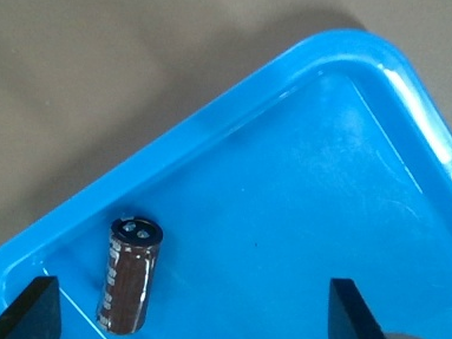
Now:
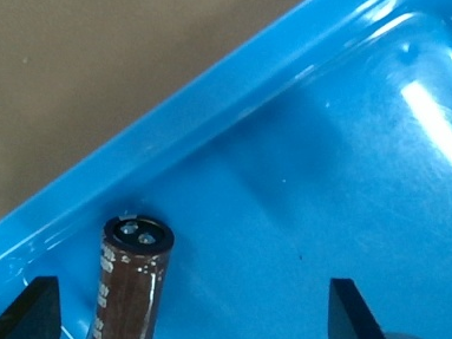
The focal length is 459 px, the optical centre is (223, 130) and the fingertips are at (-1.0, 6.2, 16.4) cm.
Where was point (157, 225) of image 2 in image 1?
[150, 224]
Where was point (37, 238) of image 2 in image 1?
[59, 237]
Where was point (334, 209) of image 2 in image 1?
[279, 210]
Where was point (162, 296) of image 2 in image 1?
[154, 276]
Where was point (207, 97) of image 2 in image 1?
[188, 133]
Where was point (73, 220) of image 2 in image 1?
[86, 223]
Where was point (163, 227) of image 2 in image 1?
[154, 225]
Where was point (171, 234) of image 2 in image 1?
[161, 231]
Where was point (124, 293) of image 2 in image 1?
[127, 274]
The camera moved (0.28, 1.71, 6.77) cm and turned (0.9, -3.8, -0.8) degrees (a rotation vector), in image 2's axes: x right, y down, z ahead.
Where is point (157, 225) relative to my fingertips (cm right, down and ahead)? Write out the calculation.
In image 1: (150, 224)
Lens distortion: small
With the camera's turn undone = (150, 224) rotated by (-0.9, 3.8, 0.8) degrees = (179, 230)
Disparity in x = 179 − 157 = 22 px
Pixels from centre = 179 − 223 = -44 px
Depth = (focal length × move right − pixels from centre × move ahead) / disparity = (459 × 0.28 − (-44) × 6.77) / 22 = (128.52 − (-297.88)) / 22 = 426.4 / 22 = 19.4 cm
Right of the camera = (x − centre x) × depth / focal length = (157 − 223) × 19.4 / 459 = -2.8 cm
Down from the camera = (y − centre y) × depth / focal length = (225 − 130) × 19.4 / 459 = 4.0 cm
From the fingertips = (right, down, depth) − fingertips = (-2.8, 4.0, 19.4) − (-1.0, 6.2, 16.4) = (-1.8, -2.2, 3.0) cm
Between the fingers? no
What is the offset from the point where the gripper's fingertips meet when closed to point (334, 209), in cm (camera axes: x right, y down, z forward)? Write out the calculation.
In image 1: (279, 210)
Lens distortion: small
With the camera's turn undone = (279, 210) rotated by (-0.9, 3.8, 0.8) degrees = (309, 219)
Disparity in x = 309 − 334 = -25 px
Pixels from centre = 309 − 223 = 86 px
Depth = (focal length × move right − pixels from centre × move ahead) / disparity = (459 × 0.28 − 86 × 6.77) / (-25) = (128.52 − 582.22) / (-25) = -453.7 / (-25) = 18.1 cm
Right of the camera = (x − centre x) × depth / focal length = (334 − 223) × 18.1 / 459 = 4.4 cm
Down from the camera = (y − centre y) × depth / focal length = (209 − 130) × 18.1 / 459 = 3.1 cm
From the fingertips = (right, down, depth) − fingertips = (4.4, 3.1, 18.1) − (-1.0, 6.2, 16.4) = (5.4, -3.1, 1.7) cm
Between the fingers? no
